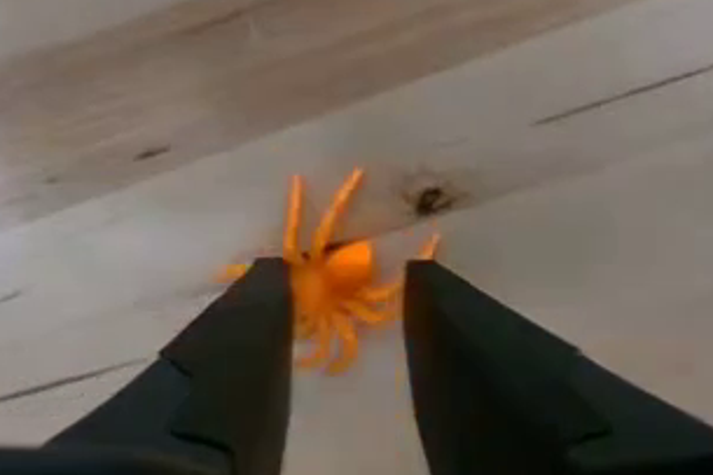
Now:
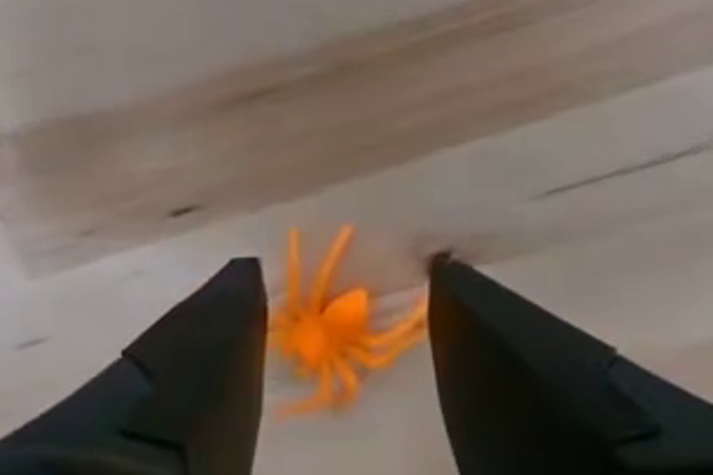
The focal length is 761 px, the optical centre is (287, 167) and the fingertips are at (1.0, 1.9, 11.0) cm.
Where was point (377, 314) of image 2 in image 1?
[378, 264]
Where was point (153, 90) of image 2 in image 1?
[110, 19]
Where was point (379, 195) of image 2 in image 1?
[361, 127]
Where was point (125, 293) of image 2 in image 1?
[98, 242]
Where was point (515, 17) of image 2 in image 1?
out of view
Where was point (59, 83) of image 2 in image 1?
[11, 17]
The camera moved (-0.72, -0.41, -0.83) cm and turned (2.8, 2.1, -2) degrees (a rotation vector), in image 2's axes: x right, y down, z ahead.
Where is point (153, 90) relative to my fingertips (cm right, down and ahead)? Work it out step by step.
Match in image 1: (110, 19)
Lens distortion: small
Corrected for the turn = (110, 19) rotated by (-2.8, -2.1, 2) degrees = (87, 50)
Shift in x = 87 - 153 = -66 px
Pixels from centre = 87 - 287 = -200 px
Depth = (focal length * move right - pixels from centre * move ahead) / shift = (761 * (-0.72) - (-200) * (-0.83)) / (-66) = (-547.92 - 166) / (-66) = -713.92 / (-66) = 10.8 cm
Right of the camera = (x - centre x) * depth / focal length = (153 - 287) * 10.8 / 761 = -1.9 cm
Down from the camera = (y - centre y) * depth / focal length = (90 - 167) * 10.8 / 761 = -1.1 cm
From the fingertips = (right, down, depth) - fingertips = (-1.9, -1.1, 10.8) - (1.0, 1.9, 11.0) = (-2.9, -3.0, -0.2) cm
Between the fingers? no
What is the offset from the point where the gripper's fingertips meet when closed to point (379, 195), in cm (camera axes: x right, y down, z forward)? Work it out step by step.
Match in image 1: (361, 127)
Lens distortion: small
Corrected for the turn = (361, 127) rotated by (-2.8, -2.1, 2) degrees = (334, 166)
Shift in x = 334 - 379 = -45 px
Pixels from centre = 334 - 287 = 47 px
Depth = (focal length * move right - pixels from centre * move ahead) / shift = (761 * (-0.72) - 47 * (-0.83)) / (-45) = (-547.92 - (-39.01)) / (-45) = -508.91 / (-45) = 11.3 cm
Right of the camera = (x - centre x) * depth / focal length = (379 - 287) * 11.3 / 761 = 1.4 cm
Down from the camera = (y - centre y) * depth / focal length = (195 - 167) * 11.3 / 761 = 0.4 cm
From the fingertips = (right, down, depth) - fingertips = (1.4, 0.4, 11.3) - (1.0, 1.9, 11.0) = (0.4, -1.5, 0.3) cm
Between the fingers? maybe
